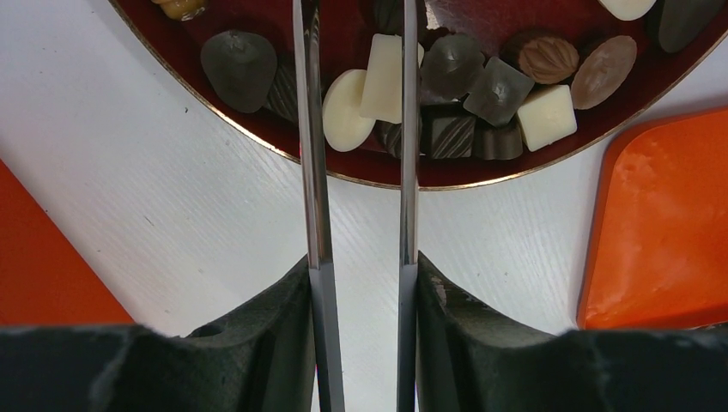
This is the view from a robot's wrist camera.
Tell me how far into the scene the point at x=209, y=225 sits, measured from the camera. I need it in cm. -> Approximately 22.0 centimeters
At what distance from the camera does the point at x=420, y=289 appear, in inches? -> Approximately 4.1 inches
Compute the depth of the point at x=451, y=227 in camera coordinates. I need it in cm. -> Approximately 23.9 centimeters
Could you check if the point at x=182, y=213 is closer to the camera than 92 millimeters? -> No
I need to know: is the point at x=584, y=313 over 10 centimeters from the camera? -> Yes
